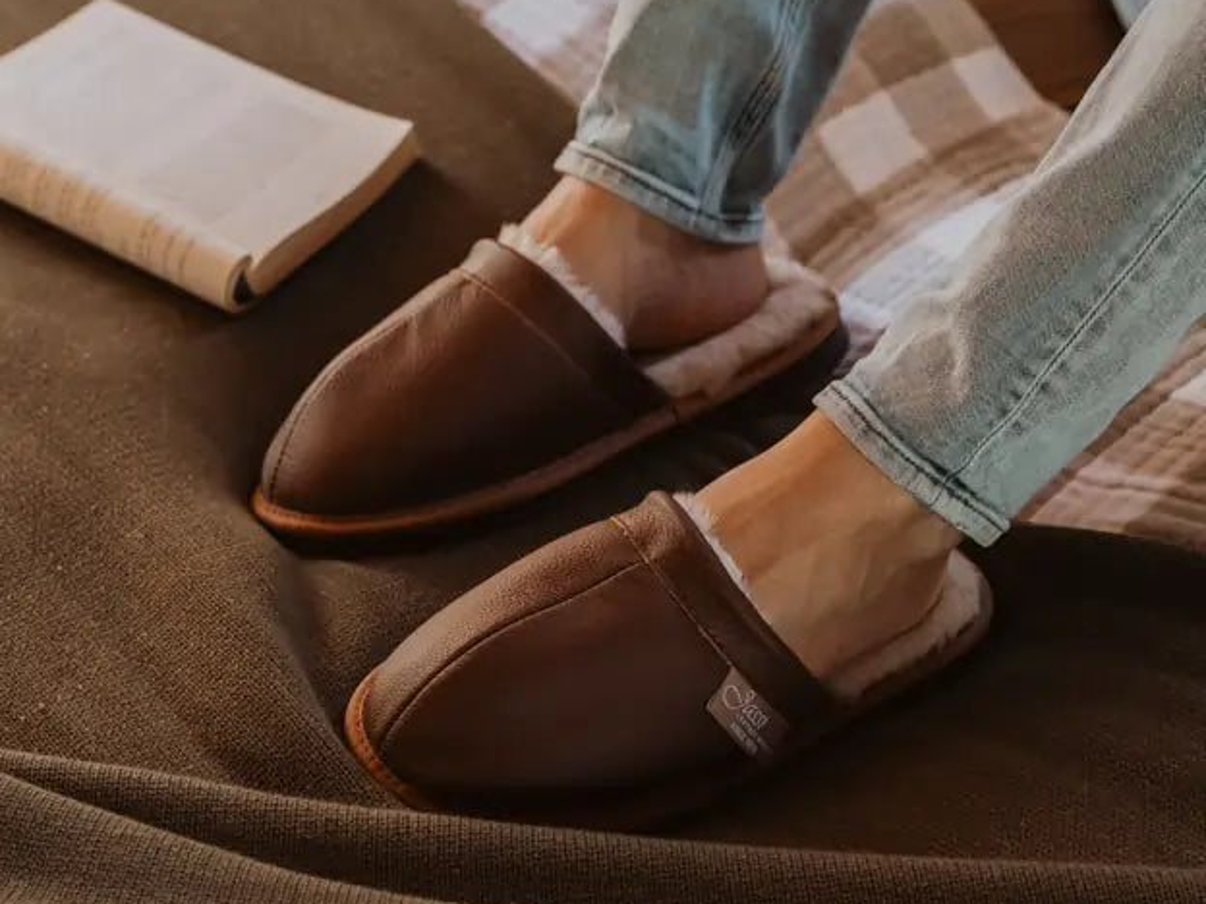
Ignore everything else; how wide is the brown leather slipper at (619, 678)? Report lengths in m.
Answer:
0.109 m.
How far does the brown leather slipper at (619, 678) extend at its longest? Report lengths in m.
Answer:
0.237 m.
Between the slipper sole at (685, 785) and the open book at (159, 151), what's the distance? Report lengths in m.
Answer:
0.411 m.
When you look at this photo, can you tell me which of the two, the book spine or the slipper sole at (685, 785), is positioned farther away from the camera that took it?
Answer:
The book spine.
